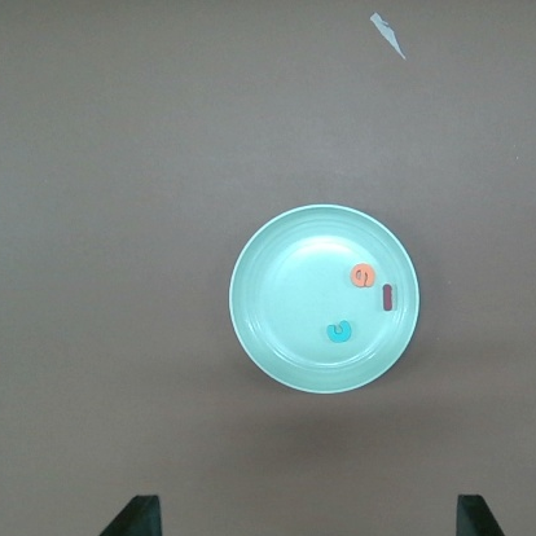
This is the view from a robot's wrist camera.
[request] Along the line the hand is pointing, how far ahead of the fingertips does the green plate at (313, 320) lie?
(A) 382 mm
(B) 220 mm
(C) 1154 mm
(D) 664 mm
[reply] A
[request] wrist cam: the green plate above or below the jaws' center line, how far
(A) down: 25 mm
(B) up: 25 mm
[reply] B
